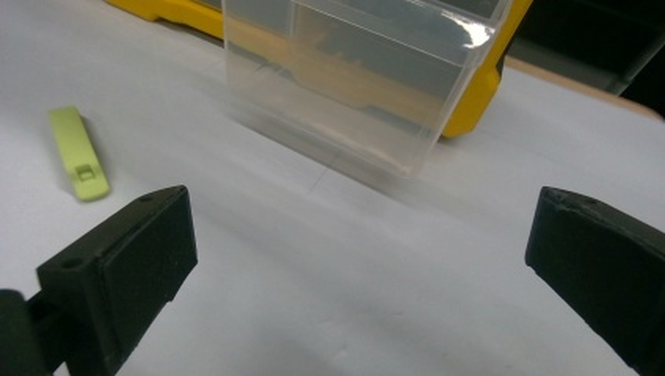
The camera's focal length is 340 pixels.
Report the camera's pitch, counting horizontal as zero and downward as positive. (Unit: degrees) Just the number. 46
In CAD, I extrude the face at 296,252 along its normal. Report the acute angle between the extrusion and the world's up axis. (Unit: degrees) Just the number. 0
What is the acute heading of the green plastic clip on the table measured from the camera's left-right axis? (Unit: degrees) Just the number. 53
